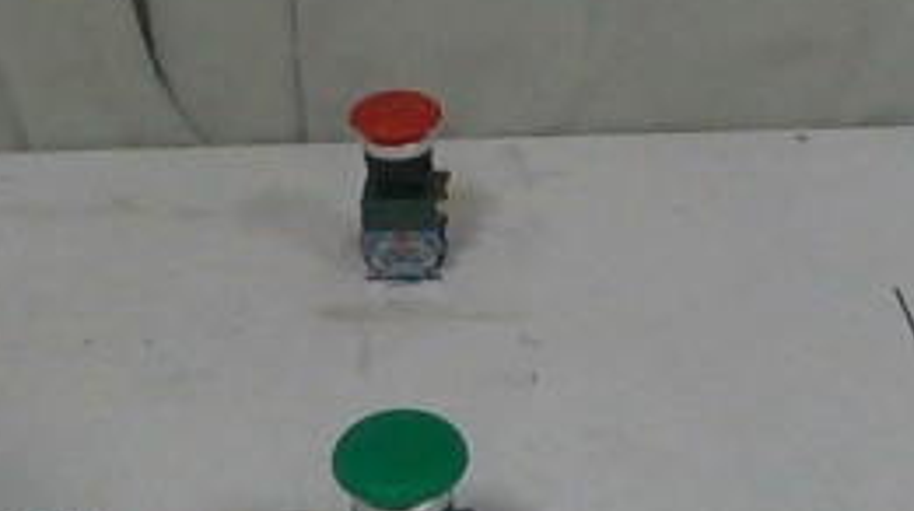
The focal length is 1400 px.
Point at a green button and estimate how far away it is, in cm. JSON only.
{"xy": [400, 460], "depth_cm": 39.7}
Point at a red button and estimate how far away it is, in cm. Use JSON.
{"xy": [400, 113], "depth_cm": 58.2}
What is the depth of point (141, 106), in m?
0.70
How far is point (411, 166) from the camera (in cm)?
58.4
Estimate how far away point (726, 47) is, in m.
0.69
